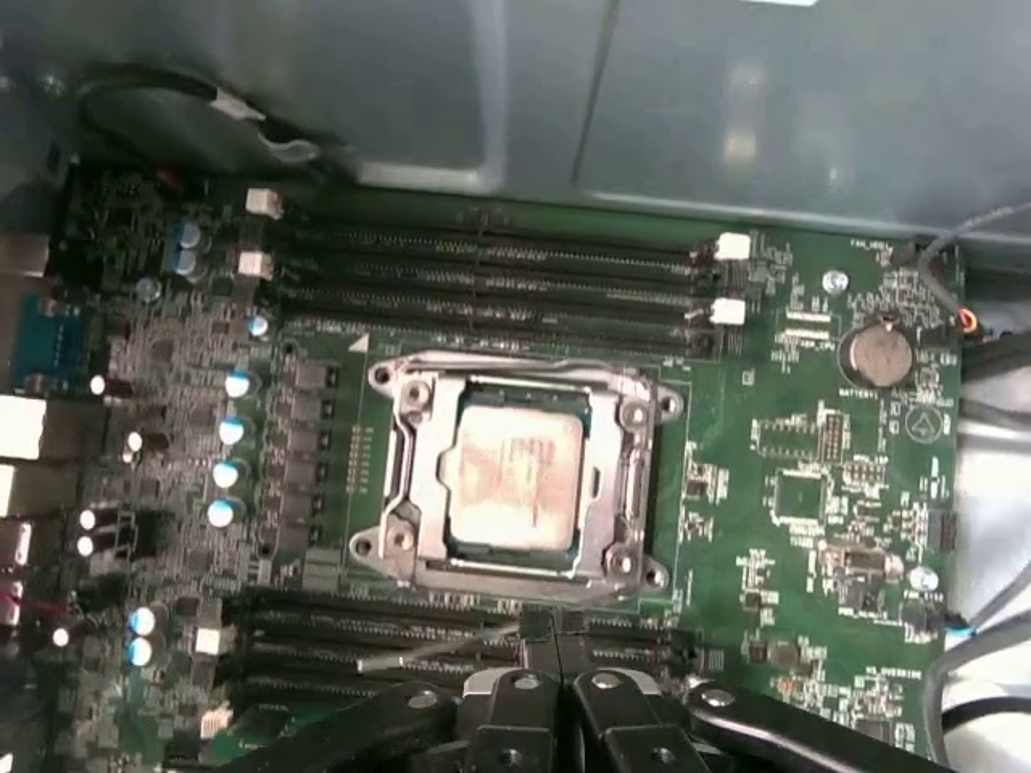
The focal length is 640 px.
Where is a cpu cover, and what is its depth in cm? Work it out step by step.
Position in the image: (422, 480)
Endpoints: (387, 467), (649, 489)
Size in the image = √((649 - 387)² + (489 - 467)²) = 263 px
True size ≈ 8.3 cm
Distance from the camera = focal length · true size / size in the image = 640 · 8.3 / 263 = 20.2 cm
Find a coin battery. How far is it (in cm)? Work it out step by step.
Position in the image: (881, 353)
Endpoints: (844, 372), (911, 341)
Size in the image = √((911 - 844)² + (372 - 341)²) = 74 px
True size ≈ 2.3 cm
Distance from the camera = focal length · true size / size in the image = 640 · 2.3 / 74 = 19.9 cm
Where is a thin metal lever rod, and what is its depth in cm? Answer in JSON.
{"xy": [432, 649], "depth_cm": 19.3}
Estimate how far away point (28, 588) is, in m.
0.192
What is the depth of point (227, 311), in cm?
21.0
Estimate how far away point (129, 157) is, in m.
0.203
